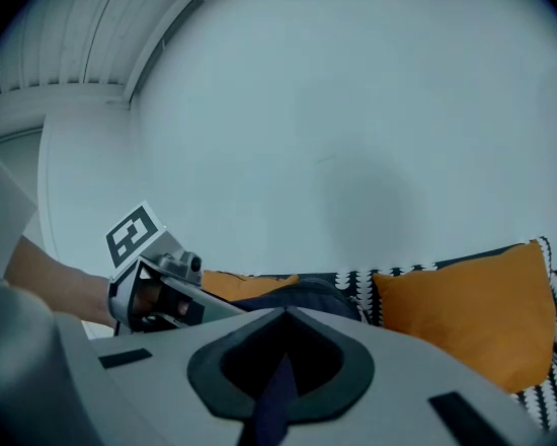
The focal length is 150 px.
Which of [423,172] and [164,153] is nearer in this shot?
[423,172]

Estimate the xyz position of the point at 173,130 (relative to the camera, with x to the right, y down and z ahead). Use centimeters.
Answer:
(-69.4, -61.7, 82.9)

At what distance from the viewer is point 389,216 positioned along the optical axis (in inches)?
15.15

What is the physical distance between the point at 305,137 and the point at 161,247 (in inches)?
19.40

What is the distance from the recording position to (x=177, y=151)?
32.84 inches

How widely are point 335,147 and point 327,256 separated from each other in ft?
1.177

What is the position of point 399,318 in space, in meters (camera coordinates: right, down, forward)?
(0.259, 0.204, 0.238)

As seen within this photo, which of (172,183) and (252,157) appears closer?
(252,157)

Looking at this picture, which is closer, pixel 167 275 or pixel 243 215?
pixel 167 275

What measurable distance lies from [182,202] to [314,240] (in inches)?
33.53

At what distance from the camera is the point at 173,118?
812 mm

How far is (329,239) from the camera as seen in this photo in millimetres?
493

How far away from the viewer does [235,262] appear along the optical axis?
76.0cm

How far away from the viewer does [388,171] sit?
1.191 feet

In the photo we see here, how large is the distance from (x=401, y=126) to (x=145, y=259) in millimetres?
579

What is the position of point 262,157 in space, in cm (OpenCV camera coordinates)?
(-6.0, -24.6, 55.5)

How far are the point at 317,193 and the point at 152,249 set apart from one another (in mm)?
454

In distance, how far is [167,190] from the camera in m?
0.977

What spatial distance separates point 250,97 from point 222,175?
0.355 metres

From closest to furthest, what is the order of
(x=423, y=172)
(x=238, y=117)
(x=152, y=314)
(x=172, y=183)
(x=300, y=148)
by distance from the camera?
(x=152, y=314) → (x=423, y=172) → (x=300, y=148) → (x=238, y=117) → (x=172, y=183)

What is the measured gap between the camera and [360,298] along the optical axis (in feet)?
1.304

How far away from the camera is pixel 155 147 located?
100.1 centimetres

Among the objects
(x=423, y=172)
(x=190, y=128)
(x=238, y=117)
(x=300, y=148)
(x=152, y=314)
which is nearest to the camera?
(x=152, y=314)
